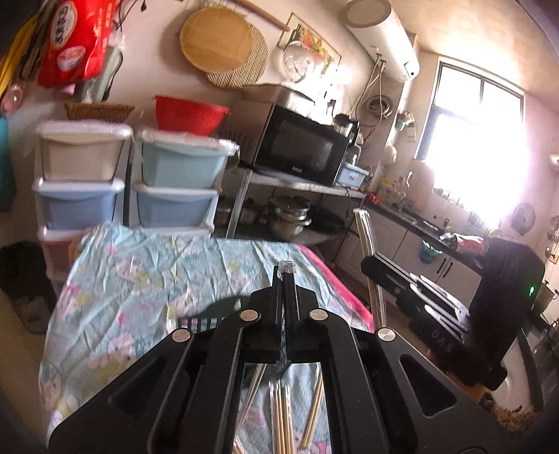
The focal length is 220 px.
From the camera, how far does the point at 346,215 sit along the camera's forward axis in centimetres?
169.5

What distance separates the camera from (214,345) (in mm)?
60

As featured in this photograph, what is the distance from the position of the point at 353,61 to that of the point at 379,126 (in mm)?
645

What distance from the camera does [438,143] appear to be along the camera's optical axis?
65.45 inches

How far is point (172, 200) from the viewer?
2.124ft

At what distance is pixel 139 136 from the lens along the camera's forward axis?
490mm

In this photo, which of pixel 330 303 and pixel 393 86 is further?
pixel 393 86

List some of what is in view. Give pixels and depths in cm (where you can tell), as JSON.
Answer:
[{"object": "floral tablecloth", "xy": [140, 279], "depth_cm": 40.4}, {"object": "counter", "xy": [419, 223]}]

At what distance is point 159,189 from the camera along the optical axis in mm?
607

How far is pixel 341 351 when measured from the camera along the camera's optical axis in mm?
57

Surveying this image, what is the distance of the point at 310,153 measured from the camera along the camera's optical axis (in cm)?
86.4

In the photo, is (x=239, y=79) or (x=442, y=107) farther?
(x=442, y=107)

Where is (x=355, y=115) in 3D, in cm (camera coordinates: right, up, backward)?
(67.1, 94.6, -164.3)

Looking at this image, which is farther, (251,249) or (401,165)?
(401,165)

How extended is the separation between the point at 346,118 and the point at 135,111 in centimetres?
109.3

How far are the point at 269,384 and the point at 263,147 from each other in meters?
0.746

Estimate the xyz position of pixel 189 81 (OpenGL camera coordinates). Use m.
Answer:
(-0.398, 0.627, -0.747)

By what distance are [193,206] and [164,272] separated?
1.068ft
